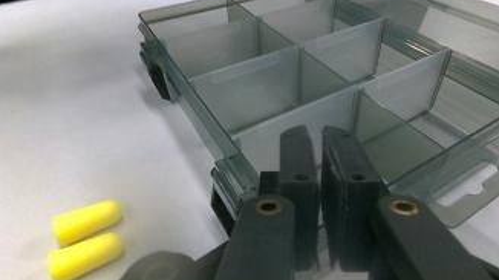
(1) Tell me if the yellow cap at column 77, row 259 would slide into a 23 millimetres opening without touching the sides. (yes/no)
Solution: Yes.
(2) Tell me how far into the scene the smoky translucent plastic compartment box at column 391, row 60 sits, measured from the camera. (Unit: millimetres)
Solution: Roughly 213 millimetres.
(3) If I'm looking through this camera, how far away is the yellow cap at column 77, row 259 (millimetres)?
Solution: Maybe 122 millimetres.
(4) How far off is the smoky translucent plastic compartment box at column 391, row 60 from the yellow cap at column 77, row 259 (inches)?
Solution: Best guess: 7.7 inches.
